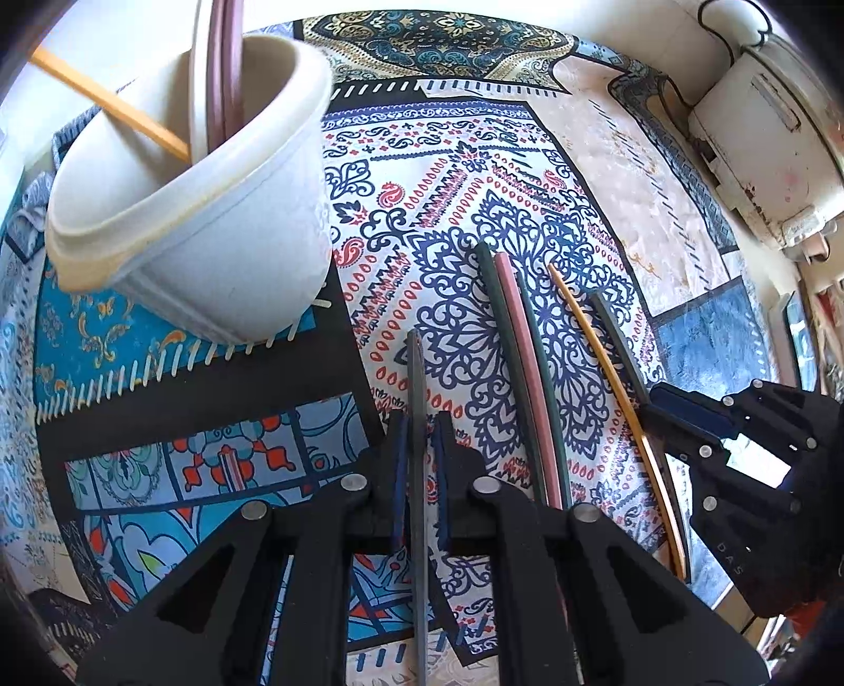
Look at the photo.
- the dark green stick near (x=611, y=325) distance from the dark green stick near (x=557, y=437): 7cm
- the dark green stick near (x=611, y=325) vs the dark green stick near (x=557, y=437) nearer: the dark green stick near (x=557, y=437)
